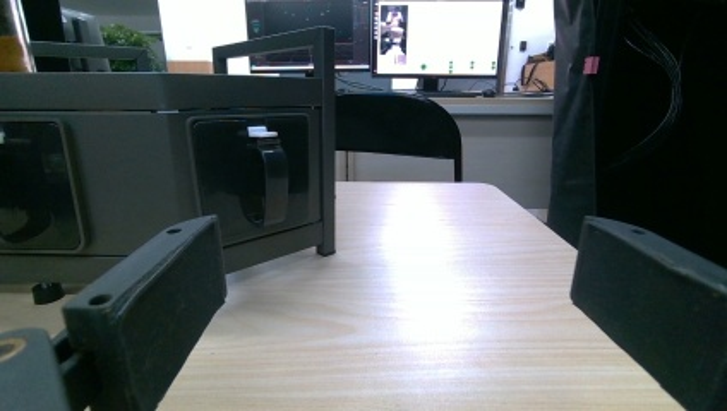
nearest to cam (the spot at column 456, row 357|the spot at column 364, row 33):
The spot at column 456, row 357.
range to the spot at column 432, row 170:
56.2in.
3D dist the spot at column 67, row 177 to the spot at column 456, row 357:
8.8in.
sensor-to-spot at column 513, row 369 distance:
6.9in.
